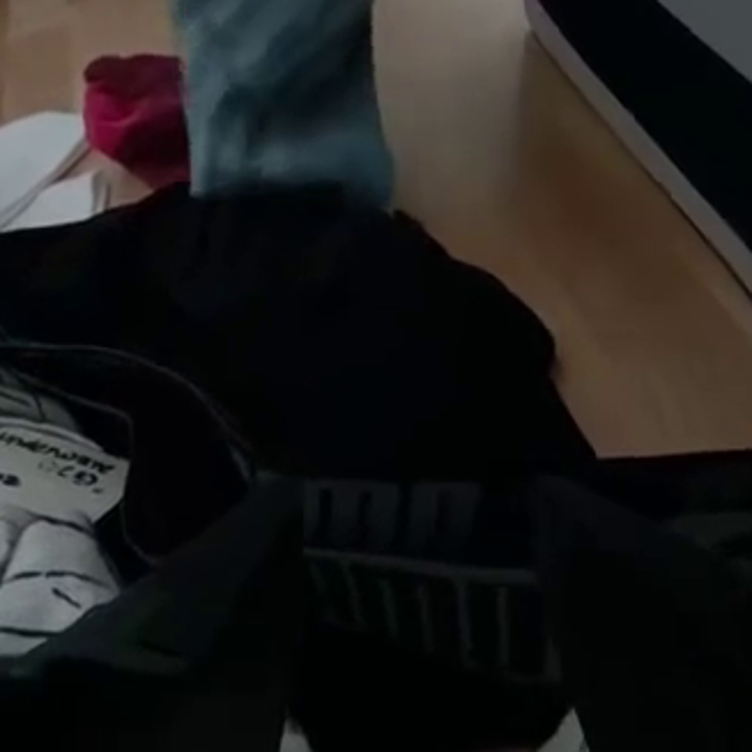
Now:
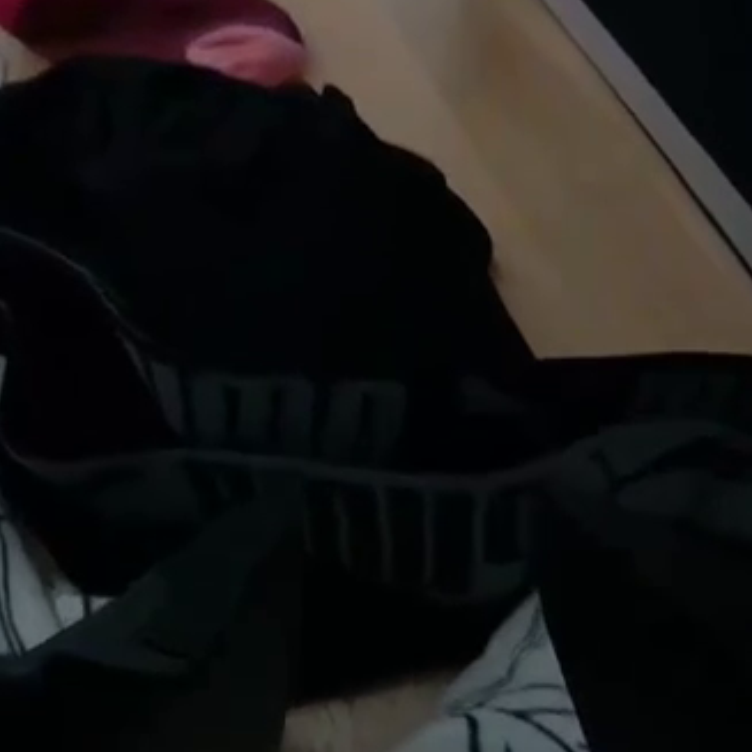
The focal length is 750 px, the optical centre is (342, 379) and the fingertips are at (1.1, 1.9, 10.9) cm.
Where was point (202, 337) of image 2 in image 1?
[300, 444]
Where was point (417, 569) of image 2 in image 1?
[493, 653]
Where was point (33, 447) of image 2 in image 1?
[152, 544]
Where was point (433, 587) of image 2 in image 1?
[507, 668]
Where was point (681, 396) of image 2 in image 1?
[733, 492]
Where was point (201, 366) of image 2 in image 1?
[300, 472]
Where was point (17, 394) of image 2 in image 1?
[138, 497]
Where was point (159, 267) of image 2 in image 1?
[259, 383]
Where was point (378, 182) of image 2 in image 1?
[449, 304]
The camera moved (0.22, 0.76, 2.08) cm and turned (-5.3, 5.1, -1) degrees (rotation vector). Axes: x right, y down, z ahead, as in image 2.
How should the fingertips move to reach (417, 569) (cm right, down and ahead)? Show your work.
Match in image 1: (493, 653)
Lens distortion: small
With the camera's turn undone = (493, 653) rotated by (5.3, -5.1, 1) degrees = (417, 576)
Disparity in y = 576 − 569 = 7 px, too small to triangulate
Depth by eye ≈ 13.7 cm
Right of the camera = (x − centre x) × depth / focal length = (417 − 342) × 13.7 / 750 = 1.4 cm
Down from the camera = (y − centre y) × depth / focal length = (569 − 379) × 13.7 / 750 = 3.5 cm
Offset = (right, down, depth) − fingertips = (1.4, 3.5, 13.7) − (1.1, 1.9, 10.9) = (0.3, 1.6, 2.8) cm
Between the fingers? no
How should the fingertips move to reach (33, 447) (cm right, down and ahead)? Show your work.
Match in image 1: (152, 544)
Lens distortion: small
With the camera's turn undone = (152, 544) rotated by (5.3, -5.1, 1) degrees = (80, 472)
Disparity in x = 80 − 33 = 47 px
Pixels from centre = 80 − 342 = -262 px
Depth = (focal length × move right − pixels from centre × move ahead) / disparity = (750 × 0.22 − (-262) × 2.08) / 47 = (165 − (-544.96)) / 47 = 709.96 / 47 = 15.1 cm
Right of the camera = (x − centre x) × depth / focal length = (33 − 342) × 15.1 / 750 = -6.2 cm
Down from the camera = (y − centre y) × depth / focal length = (447 − 379) × 15.1 / 750 = 1.4 cm
Offset = (right, down, depth) − fingertips = (-6.2, 1.4, 15.1) − (1.1, 1.9, 10.9) = (-7.3, -0.5, 4.2) cm
Between the fingers? no
